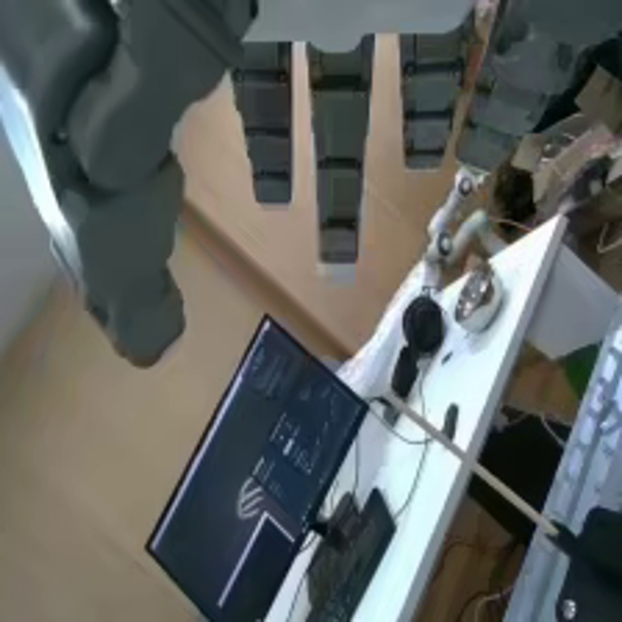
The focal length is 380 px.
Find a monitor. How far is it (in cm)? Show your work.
Position in the image: (242, 509)
Edges: (199, 448), (317, 509)
Span in pixels = √((317 − 199)² + (509 − 448)²) = 133 px
Physical span ≈ 32.7 cm
Distance = focal length × physical span ÷ span in pixels = 380 × 32.7 ÷ 133 = 93.4 cm
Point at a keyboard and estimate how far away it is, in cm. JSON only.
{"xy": [340, 578], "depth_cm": 80.5}
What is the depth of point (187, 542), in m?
0.959
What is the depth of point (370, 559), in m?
0.725
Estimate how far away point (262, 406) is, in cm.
98.8
